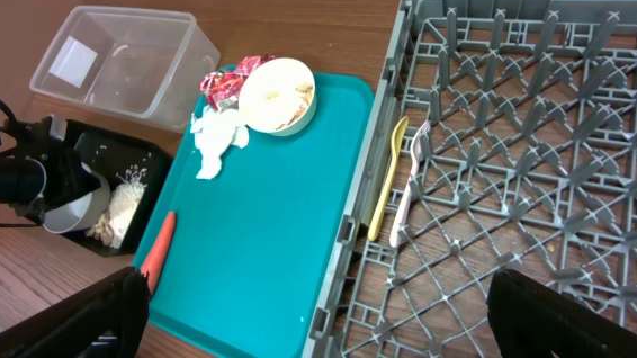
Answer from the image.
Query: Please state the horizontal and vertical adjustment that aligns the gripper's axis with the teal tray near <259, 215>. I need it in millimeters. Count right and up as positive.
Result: [-85, -224]
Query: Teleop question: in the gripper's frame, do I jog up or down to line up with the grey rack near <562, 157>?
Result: down
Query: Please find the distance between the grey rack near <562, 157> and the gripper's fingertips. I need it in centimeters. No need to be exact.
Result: 42
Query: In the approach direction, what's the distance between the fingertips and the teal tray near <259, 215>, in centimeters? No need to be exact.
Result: 36
